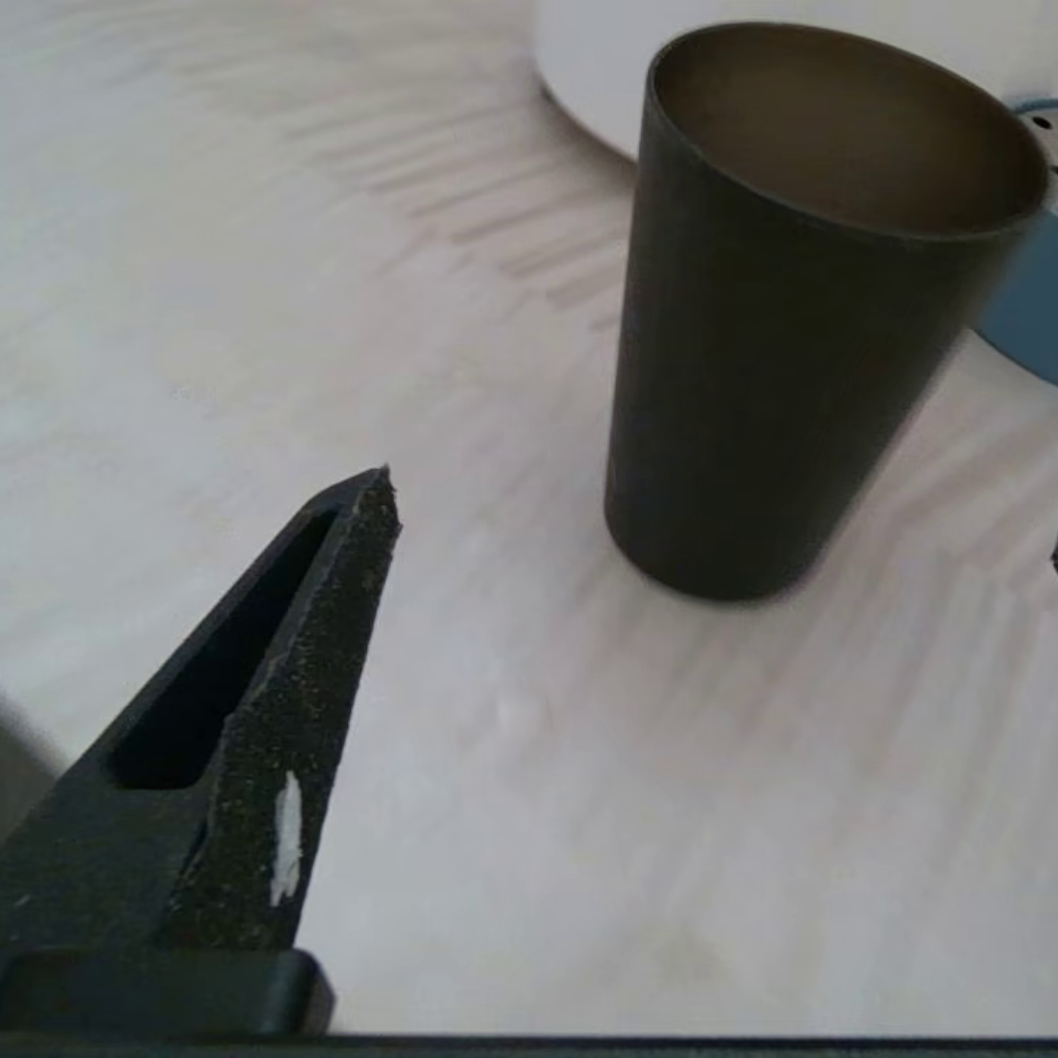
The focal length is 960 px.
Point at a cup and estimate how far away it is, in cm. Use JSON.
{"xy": [761, 372], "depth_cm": 18.0}
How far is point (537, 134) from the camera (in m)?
0.381
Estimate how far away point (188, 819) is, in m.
0.074
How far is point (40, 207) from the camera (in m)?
0.300
